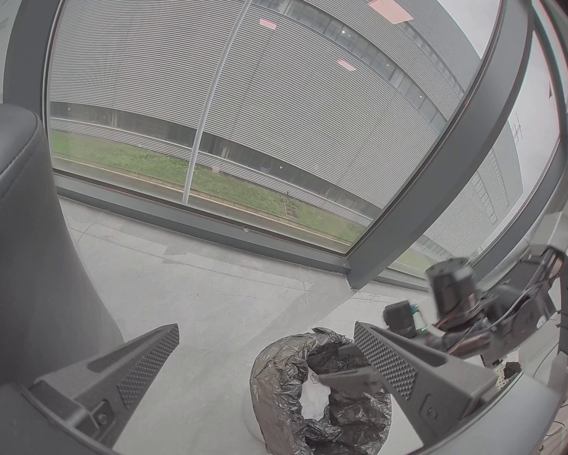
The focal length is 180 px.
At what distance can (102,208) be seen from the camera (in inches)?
18.03

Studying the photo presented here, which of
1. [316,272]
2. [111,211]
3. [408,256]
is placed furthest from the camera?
[408,256]

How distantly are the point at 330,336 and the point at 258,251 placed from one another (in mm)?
448

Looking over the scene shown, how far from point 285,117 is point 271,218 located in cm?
35.9

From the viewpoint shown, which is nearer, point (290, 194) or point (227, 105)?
point (227, 105)

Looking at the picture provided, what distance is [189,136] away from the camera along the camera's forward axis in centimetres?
46.1

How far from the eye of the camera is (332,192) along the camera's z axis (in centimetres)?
65.3

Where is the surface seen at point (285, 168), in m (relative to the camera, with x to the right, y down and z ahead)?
(0.005, -0.184, 0.571)

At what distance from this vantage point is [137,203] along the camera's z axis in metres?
0.515

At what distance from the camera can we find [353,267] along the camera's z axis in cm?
82.1

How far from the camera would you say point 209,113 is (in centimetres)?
43.1

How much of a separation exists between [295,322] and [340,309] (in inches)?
8.98

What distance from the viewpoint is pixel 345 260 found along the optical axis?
85.9cm

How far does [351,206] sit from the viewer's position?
70.7 centimetres

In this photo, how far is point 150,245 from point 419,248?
1.371 m

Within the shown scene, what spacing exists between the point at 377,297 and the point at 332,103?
0.858m

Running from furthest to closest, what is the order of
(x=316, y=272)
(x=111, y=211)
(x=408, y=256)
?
(x=408, y=256) > (x=316, y=272) > (x=111, y=211)

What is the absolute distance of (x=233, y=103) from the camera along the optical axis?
42.7cm

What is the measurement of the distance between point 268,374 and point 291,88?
23.87 inches

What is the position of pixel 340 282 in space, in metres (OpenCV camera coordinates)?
(0.256, 0.244, 0.796)

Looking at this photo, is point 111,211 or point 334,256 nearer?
point 111,211

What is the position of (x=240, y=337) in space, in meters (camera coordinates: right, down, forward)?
(-0.111, 0.289, 0.430)

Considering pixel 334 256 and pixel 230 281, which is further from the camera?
pixel 334 256
